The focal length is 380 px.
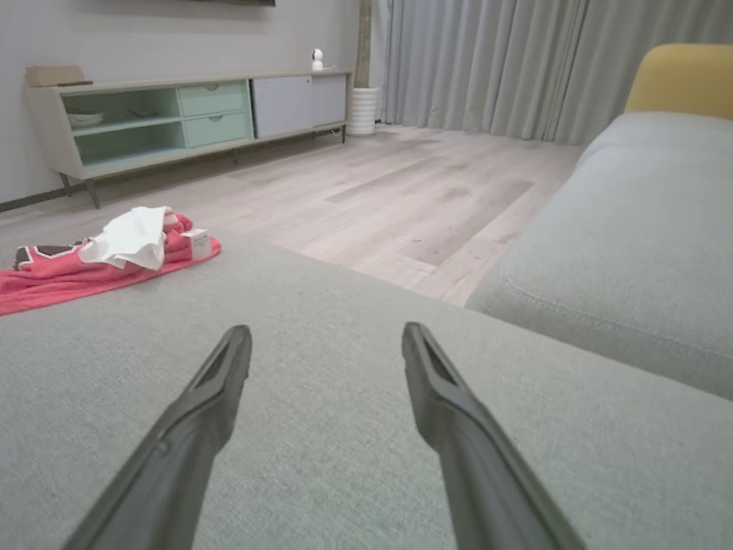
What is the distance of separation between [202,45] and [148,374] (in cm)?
256.5

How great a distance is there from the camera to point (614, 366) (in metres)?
0.299

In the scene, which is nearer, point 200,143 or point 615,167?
point 615,167

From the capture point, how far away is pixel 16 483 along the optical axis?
17.0 cm

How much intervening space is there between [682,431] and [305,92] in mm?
2701

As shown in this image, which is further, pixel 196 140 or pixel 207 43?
pixel 207 43

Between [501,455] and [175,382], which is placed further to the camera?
[175,382]

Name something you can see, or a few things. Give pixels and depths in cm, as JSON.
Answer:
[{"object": "garment", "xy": [60, 276], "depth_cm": 34.5}]

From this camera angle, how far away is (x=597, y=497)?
7.35 inches

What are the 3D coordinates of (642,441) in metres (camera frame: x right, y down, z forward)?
(0.159, 0.096, 0.225)

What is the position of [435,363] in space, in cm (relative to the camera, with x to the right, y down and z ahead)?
(1.7, 2.2, 9.4)

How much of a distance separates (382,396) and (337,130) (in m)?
3.326

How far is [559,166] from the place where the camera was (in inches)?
99.64

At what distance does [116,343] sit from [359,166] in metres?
2.289

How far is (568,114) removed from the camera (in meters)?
3.203

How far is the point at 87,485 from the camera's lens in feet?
0.563

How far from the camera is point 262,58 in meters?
2.578

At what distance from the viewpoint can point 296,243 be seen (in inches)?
54.28
